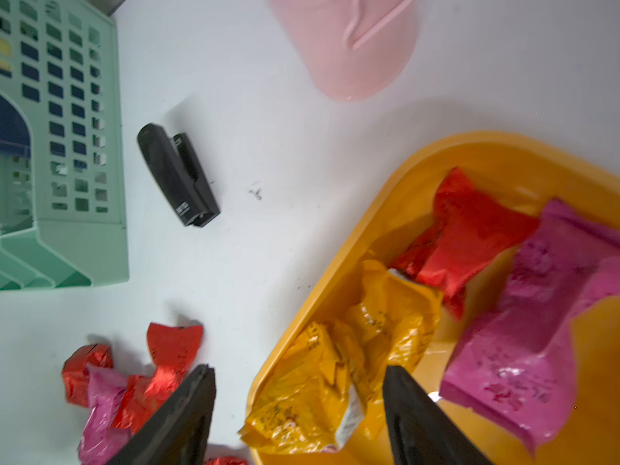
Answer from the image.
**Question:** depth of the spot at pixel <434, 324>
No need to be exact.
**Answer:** It's 16 cm away.

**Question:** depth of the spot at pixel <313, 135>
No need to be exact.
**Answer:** It's 23 cm away.

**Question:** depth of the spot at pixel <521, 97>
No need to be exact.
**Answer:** It's 18 cm away.

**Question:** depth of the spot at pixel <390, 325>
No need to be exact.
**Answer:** It's 17 cm away.

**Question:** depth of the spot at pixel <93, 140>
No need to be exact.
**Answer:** It's 30 cm away.

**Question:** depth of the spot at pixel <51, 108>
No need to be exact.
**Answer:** It's 26 cm away.

